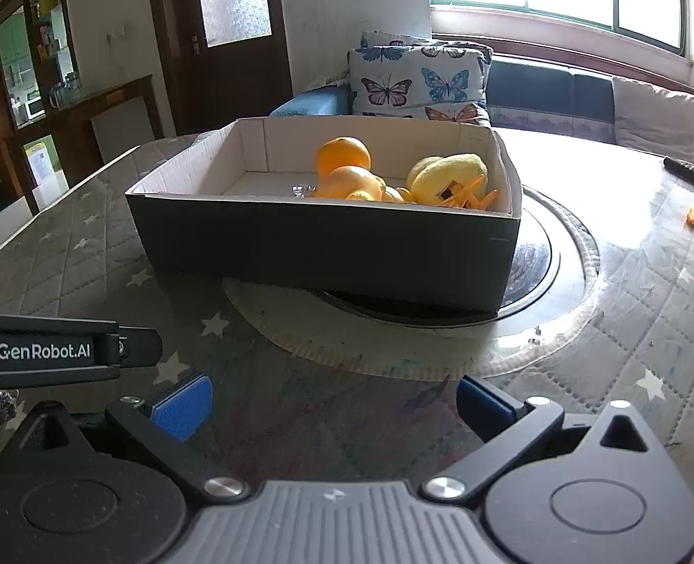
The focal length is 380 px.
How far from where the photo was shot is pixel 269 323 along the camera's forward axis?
23.5 cm

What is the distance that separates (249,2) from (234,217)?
241.4cm

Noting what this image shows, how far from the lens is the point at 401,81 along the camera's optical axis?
145.3 cm

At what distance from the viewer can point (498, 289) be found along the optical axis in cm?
21.8

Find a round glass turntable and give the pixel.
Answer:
(531,261)

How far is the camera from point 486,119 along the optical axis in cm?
142.4

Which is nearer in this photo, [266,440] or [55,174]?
[266,440]

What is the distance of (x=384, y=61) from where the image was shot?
1.45 metres

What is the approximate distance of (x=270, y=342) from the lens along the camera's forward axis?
222 mm

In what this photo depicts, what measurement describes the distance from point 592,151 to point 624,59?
2344 millimetres

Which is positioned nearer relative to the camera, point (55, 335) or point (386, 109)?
point (55, 335)

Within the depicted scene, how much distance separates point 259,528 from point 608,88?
2148mm

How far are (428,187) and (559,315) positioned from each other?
0.431ft

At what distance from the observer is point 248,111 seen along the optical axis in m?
2.15

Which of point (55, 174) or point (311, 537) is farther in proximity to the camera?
point (55, 174)

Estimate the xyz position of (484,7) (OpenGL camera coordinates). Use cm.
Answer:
(86.9, 169.9, -178.7)

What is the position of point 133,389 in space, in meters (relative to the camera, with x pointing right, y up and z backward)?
(-0.118, -0.060, -0.181)

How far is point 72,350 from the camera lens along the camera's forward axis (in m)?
0.09
